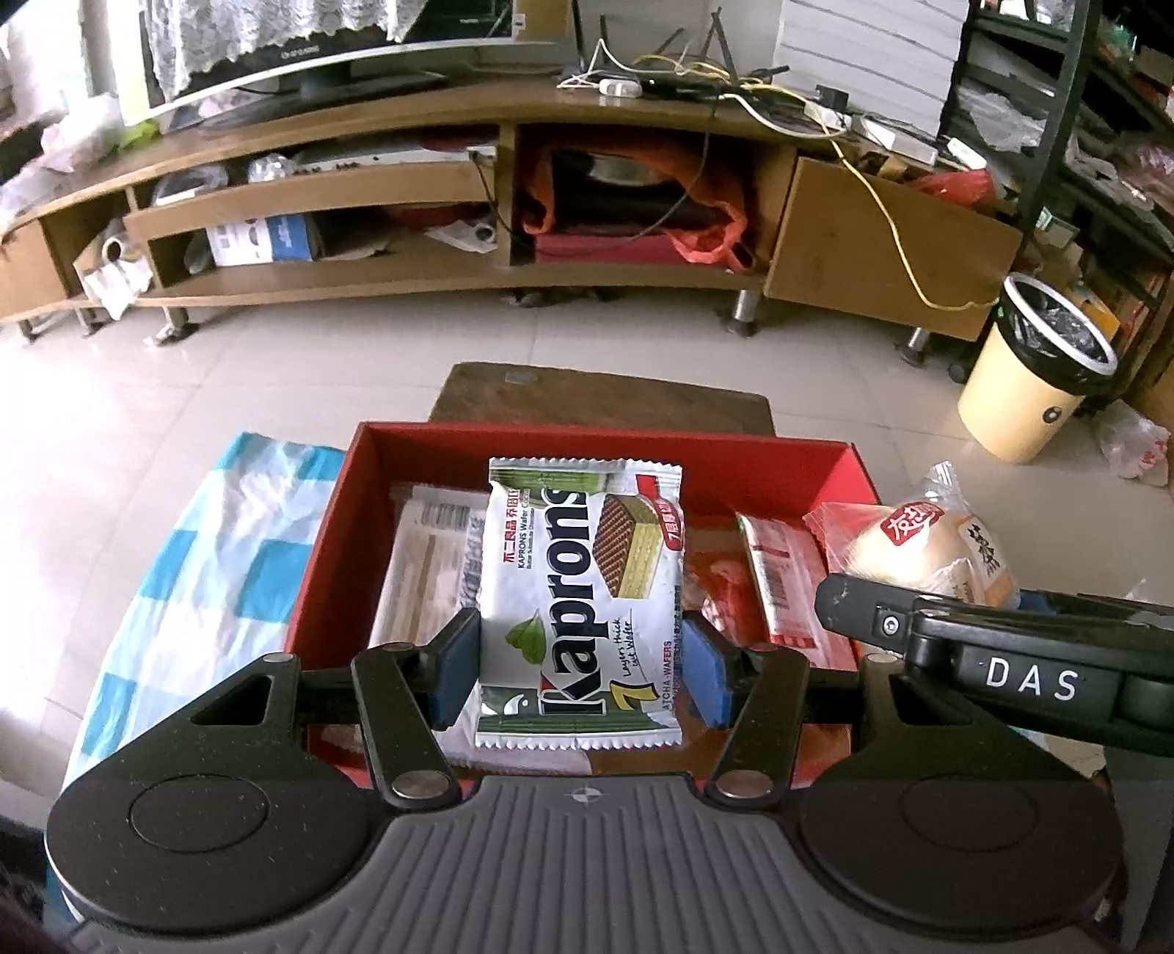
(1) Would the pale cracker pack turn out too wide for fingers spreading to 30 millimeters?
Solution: yes
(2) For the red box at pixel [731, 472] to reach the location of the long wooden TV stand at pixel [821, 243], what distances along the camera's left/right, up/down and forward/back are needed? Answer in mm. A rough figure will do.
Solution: 264 right; 361 up; 390 forward
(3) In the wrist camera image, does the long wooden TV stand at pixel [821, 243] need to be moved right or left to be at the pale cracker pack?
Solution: left
